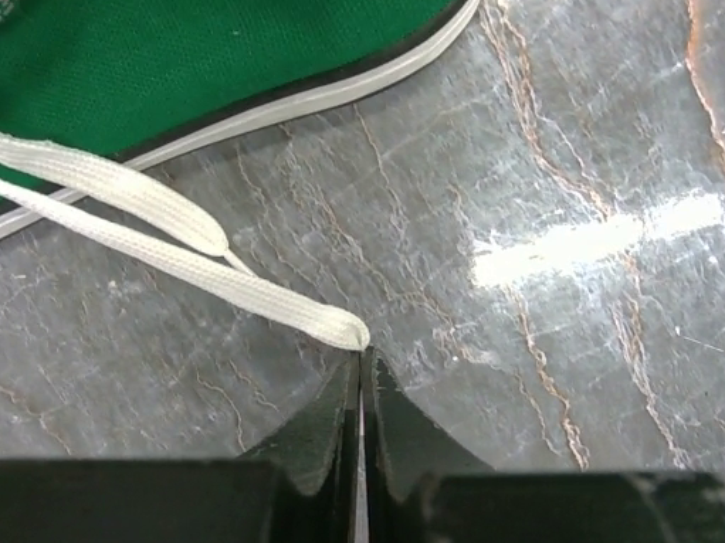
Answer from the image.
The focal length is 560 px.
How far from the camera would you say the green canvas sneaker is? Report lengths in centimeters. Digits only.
10.7

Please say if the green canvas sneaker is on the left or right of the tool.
left

